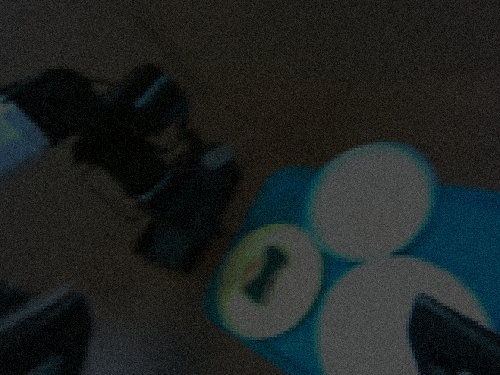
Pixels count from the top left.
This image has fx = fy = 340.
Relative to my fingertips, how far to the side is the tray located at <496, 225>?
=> 0.294 m to the right.
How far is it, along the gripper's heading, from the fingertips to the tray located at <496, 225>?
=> Approximately 0.274 m.
